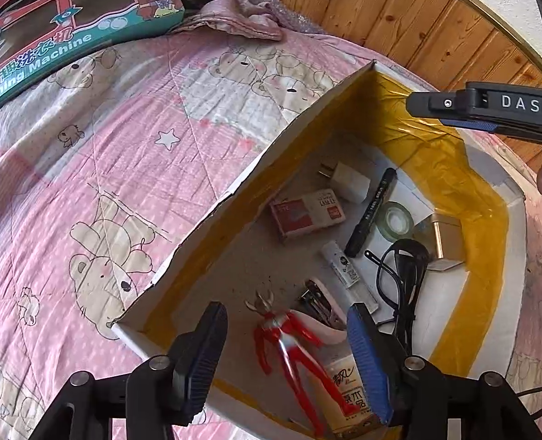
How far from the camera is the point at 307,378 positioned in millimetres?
205

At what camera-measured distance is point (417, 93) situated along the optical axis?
0.537ft

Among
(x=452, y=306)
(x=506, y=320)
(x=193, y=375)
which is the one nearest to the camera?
(x=193, y=375)

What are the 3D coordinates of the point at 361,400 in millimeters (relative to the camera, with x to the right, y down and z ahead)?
(71, 143, 183)

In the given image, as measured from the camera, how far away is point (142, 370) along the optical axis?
0.071m

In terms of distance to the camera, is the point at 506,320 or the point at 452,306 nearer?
the point at 506,320

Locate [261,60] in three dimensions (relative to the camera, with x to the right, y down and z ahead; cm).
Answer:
(-1.7, -24.5, 38.3)

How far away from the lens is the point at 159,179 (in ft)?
0.882

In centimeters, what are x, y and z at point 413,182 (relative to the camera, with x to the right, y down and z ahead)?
(17.6, -4.9, 31.7)

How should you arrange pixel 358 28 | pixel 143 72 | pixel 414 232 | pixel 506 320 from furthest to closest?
pixel 358 28 → pixel 143 72 → pixel 414 232 → pixel 506 320

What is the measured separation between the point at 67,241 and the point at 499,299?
401 millimetres

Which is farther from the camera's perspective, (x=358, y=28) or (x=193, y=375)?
(x=358, y=28)

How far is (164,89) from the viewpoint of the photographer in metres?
0.323

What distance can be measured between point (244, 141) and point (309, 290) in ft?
0.582

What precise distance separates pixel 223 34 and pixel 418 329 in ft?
1.636

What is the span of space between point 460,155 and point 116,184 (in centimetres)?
36.0

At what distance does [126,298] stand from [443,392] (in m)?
0.236

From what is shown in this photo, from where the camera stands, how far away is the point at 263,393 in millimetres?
202

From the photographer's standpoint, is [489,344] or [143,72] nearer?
[489,344]

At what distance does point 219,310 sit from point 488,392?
0.101 m

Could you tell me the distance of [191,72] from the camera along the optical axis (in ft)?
1.131

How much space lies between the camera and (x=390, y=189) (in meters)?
0.319

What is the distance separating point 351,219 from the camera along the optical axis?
0.287 meters
